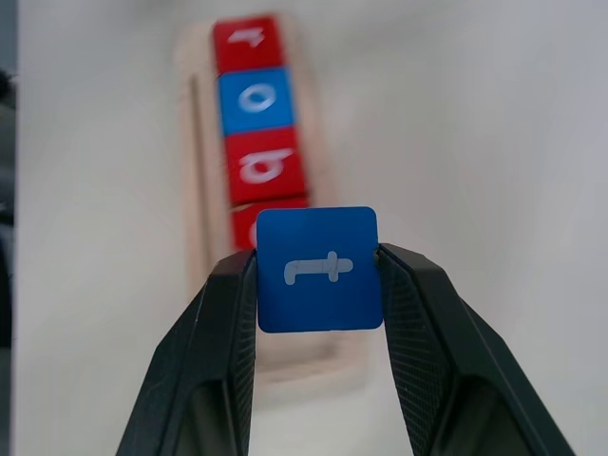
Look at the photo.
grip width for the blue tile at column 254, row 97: 3.2 cm
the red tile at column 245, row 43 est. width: 3.2 cm
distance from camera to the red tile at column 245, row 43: 18.4 cm
